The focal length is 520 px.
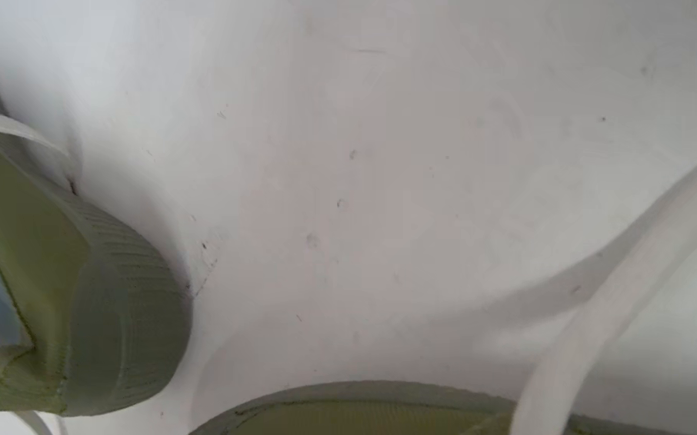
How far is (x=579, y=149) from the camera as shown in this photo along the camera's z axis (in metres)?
0.134

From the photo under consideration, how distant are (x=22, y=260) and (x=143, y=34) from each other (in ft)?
0.308

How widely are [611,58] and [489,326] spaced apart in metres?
0.063

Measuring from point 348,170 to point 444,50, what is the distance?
39 mm

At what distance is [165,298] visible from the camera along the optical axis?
0.609 ft

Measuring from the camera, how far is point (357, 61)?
0.162 meters

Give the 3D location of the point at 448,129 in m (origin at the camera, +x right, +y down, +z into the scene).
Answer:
(0.026, -0.020, 0.149)

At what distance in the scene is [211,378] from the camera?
185 millimetres

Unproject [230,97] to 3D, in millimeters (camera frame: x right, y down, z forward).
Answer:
(-41, -37, 184)

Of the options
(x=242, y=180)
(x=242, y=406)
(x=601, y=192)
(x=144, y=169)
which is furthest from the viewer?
(x=144, y=169)

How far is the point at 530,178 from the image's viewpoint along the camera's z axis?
138 millimetres

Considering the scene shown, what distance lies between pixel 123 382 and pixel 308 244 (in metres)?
0.081

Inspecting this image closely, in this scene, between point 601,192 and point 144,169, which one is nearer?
point 601,192

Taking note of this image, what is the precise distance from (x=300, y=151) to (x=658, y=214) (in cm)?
9.7

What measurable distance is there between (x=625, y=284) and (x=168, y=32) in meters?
0.167

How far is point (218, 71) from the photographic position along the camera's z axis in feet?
0.612

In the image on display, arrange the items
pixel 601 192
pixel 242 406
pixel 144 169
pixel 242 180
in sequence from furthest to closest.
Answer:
pixel 144 169 → pixel 242 180 → pixel 242 406 → pixel 601 192

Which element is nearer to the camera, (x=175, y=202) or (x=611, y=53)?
(x=611, y=53)

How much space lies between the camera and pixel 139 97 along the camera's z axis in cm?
20.5

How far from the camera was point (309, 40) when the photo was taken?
0.170 m

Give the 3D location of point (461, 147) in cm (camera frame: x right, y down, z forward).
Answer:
(2.9, -1.6, 14.7)

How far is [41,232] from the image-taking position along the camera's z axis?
16.4 cm

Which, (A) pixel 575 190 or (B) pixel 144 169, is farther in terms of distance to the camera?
(B) pixel 144 169
